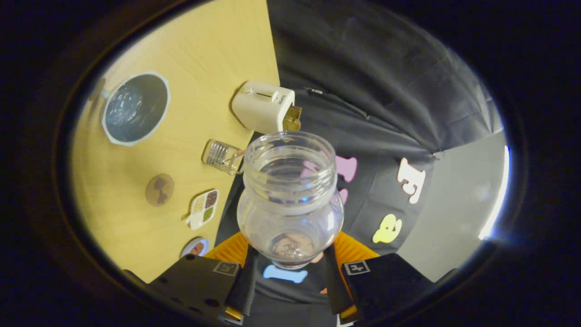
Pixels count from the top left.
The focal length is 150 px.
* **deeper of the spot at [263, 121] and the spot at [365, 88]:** The spot at [365, 88]
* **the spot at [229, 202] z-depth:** 738mm
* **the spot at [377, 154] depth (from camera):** 816mm
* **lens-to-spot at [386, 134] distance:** 835mm
